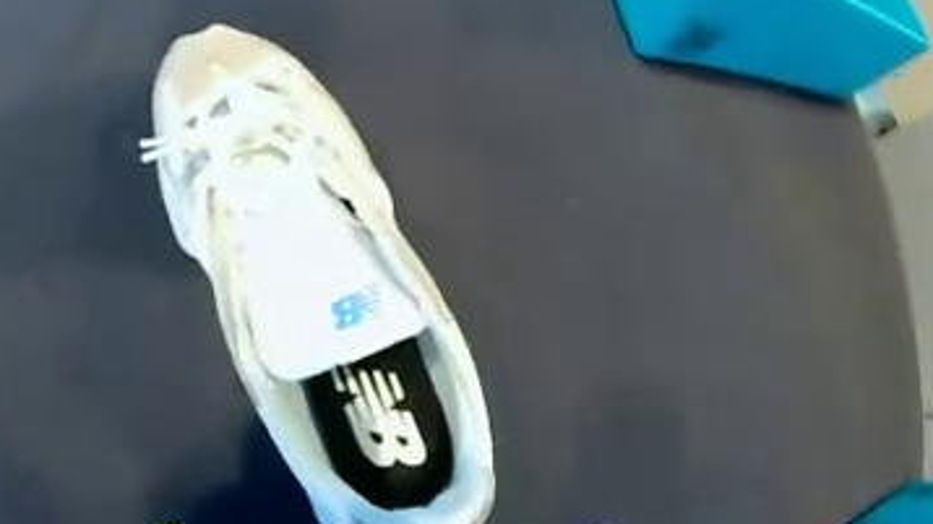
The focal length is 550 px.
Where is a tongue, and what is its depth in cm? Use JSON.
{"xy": [327, 308], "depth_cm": 20.2}
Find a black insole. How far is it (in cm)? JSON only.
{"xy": [379, 413], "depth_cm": 20.6}
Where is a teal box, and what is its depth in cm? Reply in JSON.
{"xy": [759, 16], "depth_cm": 27.6}
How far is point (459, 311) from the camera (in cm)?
31.1
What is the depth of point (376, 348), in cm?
19.9
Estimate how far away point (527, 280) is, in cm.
31.8
